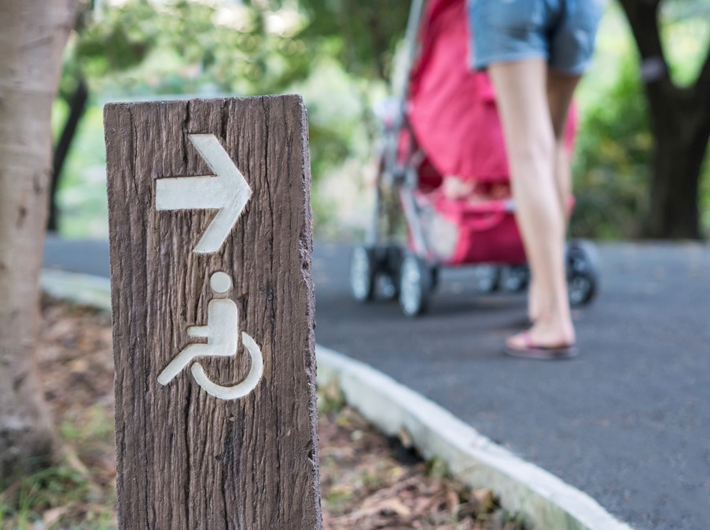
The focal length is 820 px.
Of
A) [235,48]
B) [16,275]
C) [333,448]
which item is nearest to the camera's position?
[16,275]

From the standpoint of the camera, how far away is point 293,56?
7789mm

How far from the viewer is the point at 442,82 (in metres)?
4.33

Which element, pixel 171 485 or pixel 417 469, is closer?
pixel 171 485

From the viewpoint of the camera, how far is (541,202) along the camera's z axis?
3135 mm

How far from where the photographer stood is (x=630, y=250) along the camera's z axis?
7902 millimetres

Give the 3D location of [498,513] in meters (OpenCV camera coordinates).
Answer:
(0.33, 0.58, 1.92)

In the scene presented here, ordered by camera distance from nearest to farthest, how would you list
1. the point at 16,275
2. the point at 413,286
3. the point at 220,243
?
the point at 220,243, the point at 16,275, the point at 413,286

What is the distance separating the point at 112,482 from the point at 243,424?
4.08ft

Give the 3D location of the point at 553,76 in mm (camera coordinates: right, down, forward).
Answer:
(855, -811, 3529)

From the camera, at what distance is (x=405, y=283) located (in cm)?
450

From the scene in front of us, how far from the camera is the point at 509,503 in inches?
75.0

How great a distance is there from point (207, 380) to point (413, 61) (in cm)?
352

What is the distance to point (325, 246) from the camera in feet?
31.9

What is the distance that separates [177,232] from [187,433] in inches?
13.3

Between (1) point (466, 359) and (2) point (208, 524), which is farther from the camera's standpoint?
(1) point (466, 359)

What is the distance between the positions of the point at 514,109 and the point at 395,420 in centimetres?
129

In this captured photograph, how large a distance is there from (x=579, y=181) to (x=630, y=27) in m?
2.47

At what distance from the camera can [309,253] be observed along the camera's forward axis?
1.38m

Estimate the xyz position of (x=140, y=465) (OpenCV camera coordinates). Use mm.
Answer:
(-363, 339, 1389)

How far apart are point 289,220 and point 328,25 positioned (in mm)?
6300

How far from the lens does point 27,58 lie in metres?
2.10
